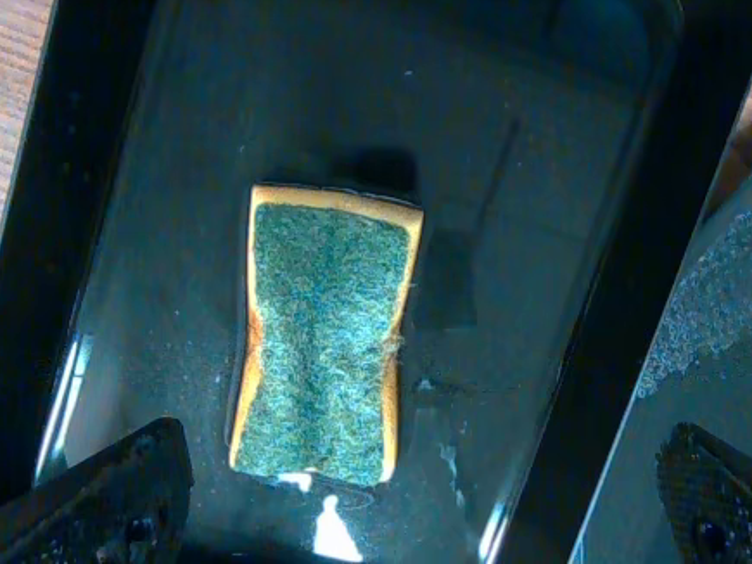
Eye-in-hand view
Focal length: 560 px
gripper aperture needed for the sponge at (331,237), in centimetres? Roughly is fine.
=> The width of the sponge at (331,237) is 5 centimetres.
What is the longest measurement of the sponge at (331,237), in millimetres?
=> The longest measurement of the sponge at (331,237) is around 91 millimetres.
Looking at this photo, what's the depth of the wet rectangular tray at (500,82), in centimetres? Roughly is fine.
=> The range from the camera to the wet rectangular tray at (500,82) is 19 centimetres.
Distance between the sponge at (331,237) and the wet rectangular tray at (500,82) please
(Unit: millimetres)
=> A string stretched from the sponge at (331,237) to the wet rectangular tray at (500,82) would measure 81 millimetres.
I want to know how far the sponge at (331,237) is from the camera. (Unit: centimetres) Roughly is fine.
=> The sponge at (331,237) sits 17 centimetres from the camera.
